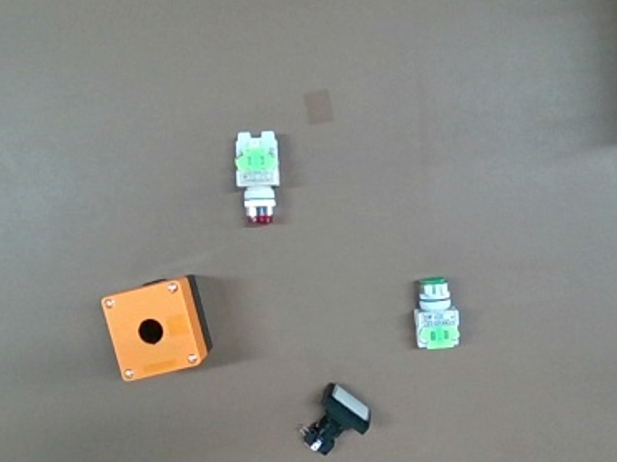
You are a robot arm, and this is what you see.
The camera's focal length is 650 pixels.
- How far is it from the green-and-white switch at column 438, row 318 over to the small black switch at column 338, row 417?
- About 12.9 centimeters.
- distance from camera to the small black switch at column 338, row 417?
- About 58.1 centimeters.
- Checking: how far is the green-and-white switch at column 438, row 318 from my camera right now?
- About 58.1 centimeters from the camera.
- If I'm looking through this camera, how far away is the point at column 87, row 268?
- Close to 61.4 centimeters.
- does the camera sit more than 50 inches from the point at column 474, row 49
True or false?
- false
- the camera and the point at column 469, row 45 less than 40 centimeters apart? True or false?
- false
